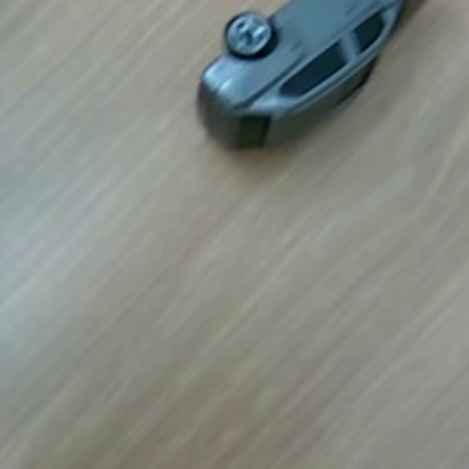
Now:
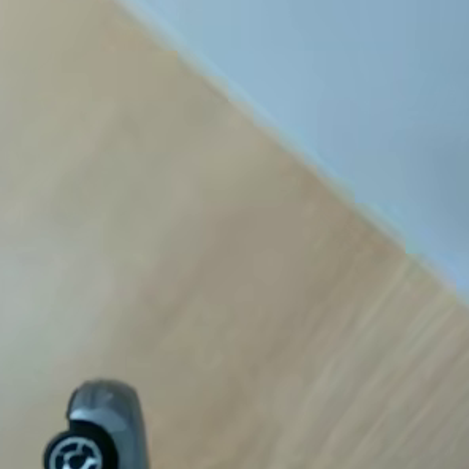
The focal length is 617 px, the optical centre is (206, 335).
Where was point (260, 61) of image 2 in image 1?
out of view
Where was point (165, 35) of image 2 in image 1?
out of view
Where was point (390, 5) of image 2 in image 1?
out of view
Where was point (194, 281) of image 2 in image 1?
out of view
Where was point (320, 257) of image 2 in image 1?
out of view
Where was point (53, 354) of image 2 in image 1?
out of view
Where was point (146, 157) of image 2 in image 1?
out of view
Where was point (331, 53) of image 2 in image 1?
out of view
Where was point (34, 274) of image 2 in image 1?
out of view
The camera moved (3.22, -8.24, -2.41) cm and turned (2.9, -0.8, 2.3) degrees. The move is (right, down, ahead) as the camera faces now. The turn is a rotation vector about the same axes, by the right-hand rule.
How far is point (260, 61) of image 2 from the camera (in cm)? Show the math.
In image 1: out of view, so can't triangulate
Estimated depth ≈ 17.9 cm
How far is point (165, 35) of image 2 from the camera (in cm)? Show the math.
In image 1: out of view, so can't triangulate
Estimated depth ≈ 18.9 cm
